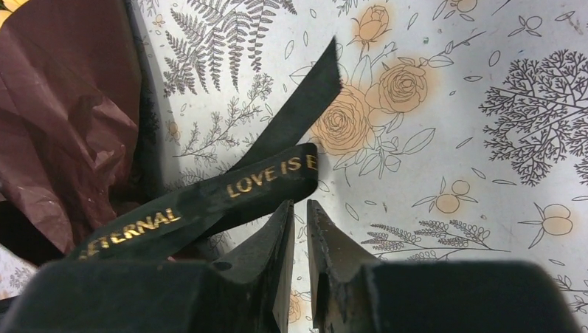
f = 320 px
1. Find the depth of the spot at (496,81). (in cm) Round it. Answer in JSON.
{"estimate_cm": 15}
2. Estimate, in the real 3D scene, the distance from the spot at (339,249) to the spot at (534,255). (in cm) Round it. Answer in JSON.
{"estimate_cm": 12}
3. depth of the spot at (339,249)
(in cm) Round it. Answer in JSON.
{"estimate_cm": 9}
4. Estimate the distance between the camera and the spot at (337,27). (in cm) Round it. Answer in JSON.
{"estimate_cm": 19}
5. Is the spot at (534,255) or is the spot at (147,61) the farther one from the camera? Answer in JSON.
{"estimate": "spot at (147,61)"}
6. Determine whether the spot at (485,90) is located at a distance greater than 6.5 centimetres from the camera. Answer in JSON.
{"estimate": true}
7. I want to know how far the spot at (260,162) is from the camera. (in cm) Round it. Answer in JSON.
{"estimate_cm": 21}
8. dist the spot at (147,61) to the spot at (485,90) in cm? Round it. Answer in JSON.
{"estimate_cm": 26}
